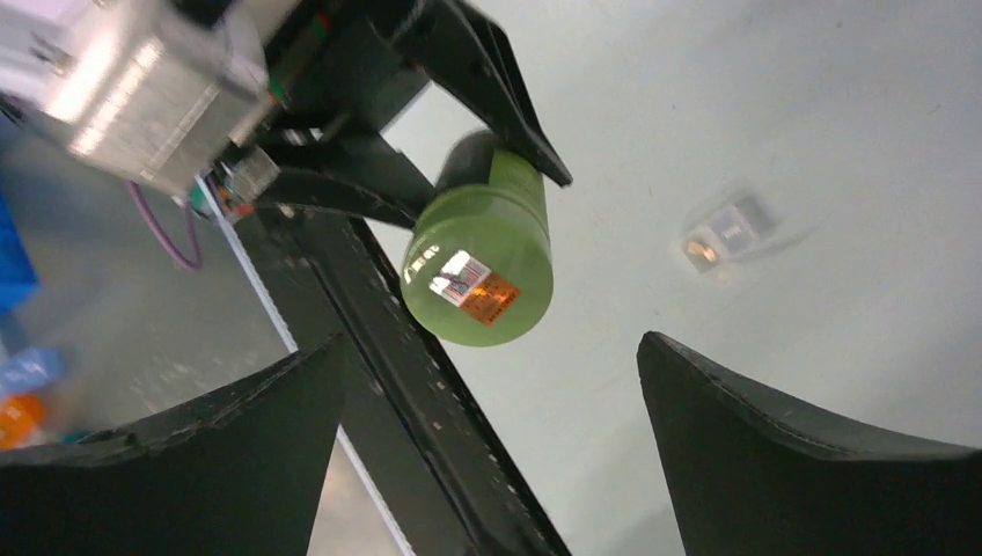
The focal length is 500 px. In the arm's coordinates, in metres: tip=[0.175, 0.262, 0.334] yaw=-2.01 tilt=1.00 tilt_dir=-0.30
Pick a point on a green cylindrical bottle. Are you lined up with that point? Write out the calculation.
Green cylindrical bottle: at (478, 254)
Going straight down, the gripper lands at: (502, 336)
Error right in the picture ≈ -0.004 m
Error up in the picture ≈ 0.026 m
Picture right, in the arm's axes = (cos(yaw), sin(yaw)) = (cos(-2.01), sin(-2.01)) = (-0.425, -0.905)
Picture up, in the arm's axes = (-sin(yaw), cos(yaw)) = (0.905, -0.425)
Move = error right × picture right + error up × picture up = -0.004 × (-0.425, -0.905) + 0.026 × (0.905, -0.425) = (0.025, -0.007) m
Goal = tip + move = (0.175, 0.262) + (0.025, -0.007) = (0.200, 0.255) m
Length of the move = √(0.025² + (-0.007)²) = 0.026 m
Lined up (within 0.02 m)? 0.026 ≥ 0.02, so no
